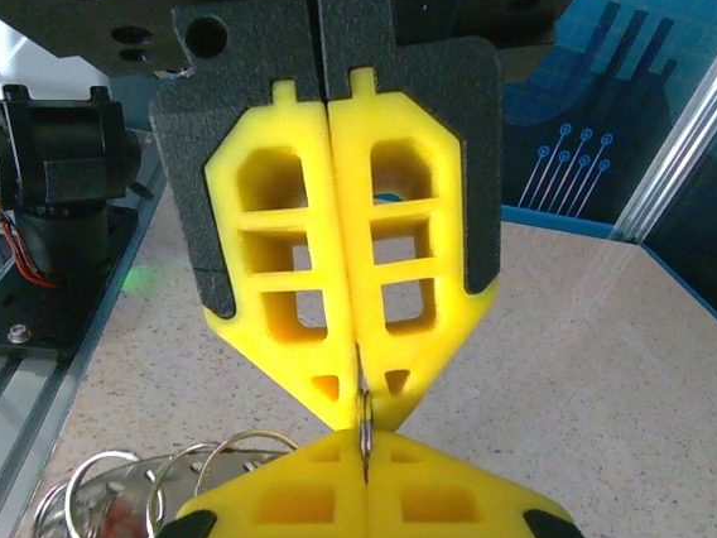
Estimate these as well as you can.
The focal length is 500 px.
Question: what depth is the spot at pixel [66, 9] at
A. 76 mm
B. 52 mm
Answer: A

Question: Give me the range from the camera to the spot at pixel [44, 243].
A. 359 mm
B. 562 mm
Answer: A

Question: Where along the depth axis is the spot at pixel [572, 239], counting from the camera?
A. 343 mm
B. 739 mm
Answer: B

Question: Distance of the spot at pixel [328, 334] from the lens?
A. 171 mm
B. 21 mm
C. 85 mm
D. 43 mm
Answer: C

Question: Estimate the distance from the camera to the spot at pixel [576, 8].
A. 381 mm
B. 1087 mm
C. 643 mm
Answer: C

